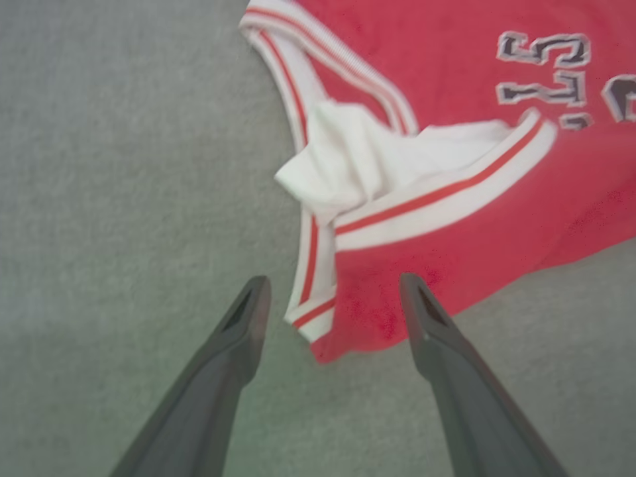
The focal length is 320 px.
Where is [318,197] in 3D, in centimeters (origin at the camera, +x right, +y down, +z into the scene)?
(0.1, -1.8, 14.4)

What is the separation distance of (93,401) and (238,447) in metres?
0.061

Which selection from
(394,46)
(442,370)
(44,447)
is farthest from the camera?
(394,46)

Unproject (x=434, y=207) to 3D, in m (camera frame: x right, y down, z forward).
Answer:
(0.050, -0.014, 0.136)

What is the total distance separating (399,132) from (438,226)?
5.8 centimetres

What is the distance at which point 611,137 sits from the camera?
0.154m

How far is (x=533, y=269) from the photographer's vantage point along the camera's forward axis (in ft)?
0.532

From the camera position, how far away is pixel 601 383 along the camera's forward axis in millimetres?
157

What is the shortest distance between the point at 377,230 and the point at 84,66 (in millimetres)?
164

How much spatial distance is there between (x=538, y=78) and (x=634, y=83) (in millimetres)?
78

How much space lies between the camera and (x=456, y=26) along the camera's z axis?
195 mm

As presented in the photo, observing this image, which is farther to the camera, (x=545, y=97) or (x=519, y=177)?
(x=545, y=97)

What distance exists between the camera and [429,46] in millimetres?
188

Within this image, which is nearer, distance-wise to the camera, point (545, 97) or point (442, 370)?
point (442, 370)

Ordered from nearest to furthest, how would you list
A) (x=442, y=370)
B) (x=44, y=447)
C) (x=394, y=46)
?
1. (x=442, y=370)
2. (x=44, y=447)
3. (x=394, y=46)

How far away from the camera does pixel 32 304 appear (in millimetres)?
135

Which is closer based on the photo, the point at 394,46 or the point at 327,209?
the point at 327,209

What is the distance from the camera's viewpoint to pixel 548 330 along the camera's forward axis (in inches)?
6.23

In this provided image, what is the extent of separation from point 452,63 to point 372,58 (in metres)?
0.050

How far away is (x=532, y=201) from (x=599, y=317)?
0.282 feet

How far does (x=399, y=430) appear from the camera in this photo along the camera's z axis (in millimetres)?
141

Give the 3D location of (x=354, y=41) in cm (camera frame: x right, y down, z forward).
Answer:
(2.1, -10.9, 18.1)

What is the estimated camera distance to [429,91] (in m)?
0.179
